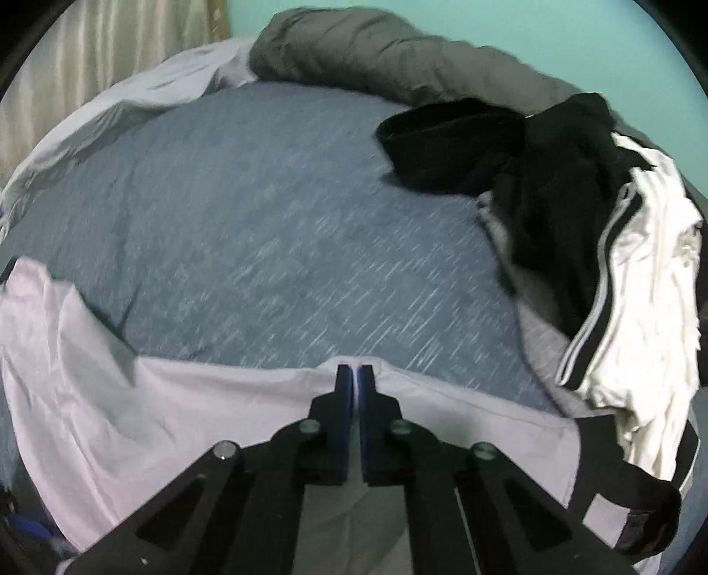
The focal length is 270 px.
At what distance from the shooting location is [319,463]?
0.226 ft

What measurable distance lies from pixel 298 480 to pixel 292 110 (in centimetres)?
52.2

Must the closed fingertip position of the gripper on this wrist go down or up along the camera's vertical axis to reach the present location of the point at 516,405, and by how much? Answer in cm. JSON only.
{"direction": "down", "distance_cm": 2.4}

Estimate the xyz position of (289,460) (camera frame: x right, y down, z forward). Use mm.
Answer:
(-18, 43, 65)

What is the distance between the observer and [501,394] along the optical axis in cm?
14.5

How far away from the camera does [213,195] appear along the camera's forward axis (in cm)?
24.7

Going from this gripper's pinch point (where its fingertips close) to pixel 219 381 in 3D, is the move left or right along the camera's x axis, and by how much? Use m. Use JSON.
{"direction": "left", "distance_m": 0.074}

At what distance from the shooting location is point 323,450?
7.4 cm

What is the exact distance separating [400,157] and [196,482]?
10.89 inches

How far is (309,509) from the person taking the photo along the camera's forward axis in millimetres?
103

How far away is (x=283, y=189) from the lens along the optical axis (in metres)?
0.251

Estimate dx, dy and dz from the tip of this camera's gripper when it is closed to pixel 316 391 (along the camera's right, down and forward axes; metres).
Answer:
(-0.020, 0.007, 0.002)

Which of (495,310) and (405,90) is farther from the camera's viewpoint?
(405,90)

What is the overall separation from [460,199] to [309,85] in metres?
0.535

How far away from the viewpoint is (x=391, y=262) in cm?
20.0

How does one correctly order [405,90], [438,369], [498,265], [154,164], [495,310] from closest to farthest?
[438,369]
[495,310]
[498,265]
[154,164]
[405,90]

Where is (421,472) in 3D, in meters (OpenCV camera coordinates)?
(0.018, 0.044, 0.060)

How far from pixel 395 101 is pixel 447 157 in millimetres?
333

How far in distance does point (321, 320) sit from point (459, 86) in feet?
1.544

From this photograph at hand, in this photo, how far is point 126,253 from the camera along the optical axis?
20.0 centimetres

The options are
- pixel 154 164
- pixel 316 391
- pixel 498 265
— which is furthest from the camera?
pixel 154 164

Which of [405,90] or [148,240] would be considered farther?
[405,90]

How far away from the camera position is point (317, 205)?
23.7cm

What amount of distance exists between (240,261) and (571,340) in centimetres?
24.3

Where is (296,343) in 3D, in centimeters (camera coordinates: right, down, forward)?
(-3.4, 2.4, 16.0)

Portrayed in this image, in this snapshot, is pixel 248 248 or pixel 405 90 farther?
pixel 405 90

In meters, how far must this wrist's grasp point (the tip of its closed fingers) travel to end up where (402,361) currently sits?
0.039
